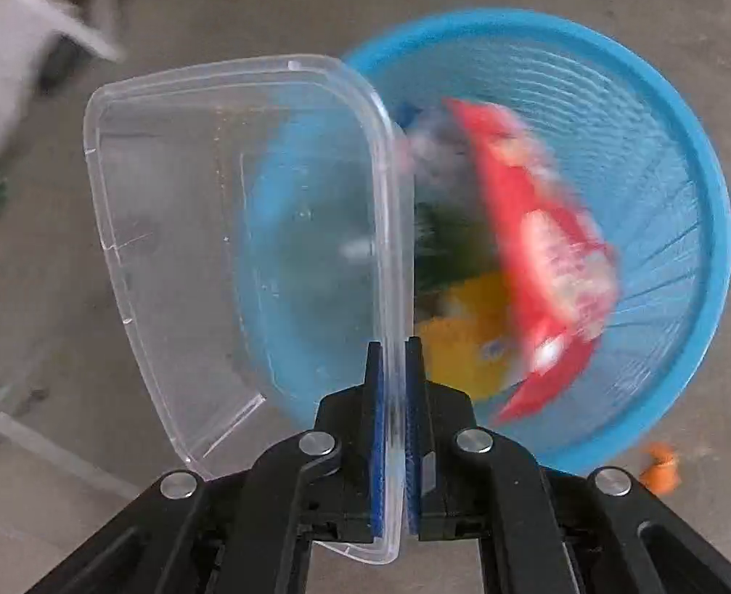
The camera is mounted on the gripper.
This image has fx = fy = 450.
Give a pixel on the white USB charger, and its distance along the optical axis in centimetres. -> Not in frame
i need the depth for the blue waste basket at (671, 117) -> ~16.7 cm
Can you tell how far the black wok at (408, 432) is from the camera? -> Can't see any black wok
